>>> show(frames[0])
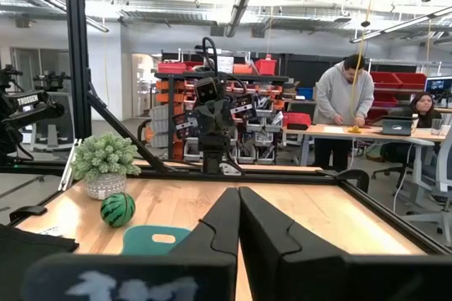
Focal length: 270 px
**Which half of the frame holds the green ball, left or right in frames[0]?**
left

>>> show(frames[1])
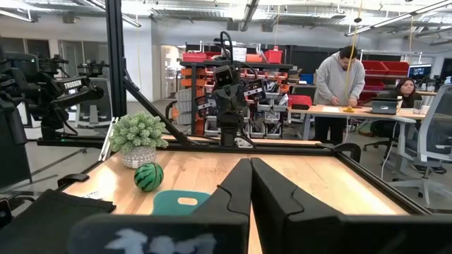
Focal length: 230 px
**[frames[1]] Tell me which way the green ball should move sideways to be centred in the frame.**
right

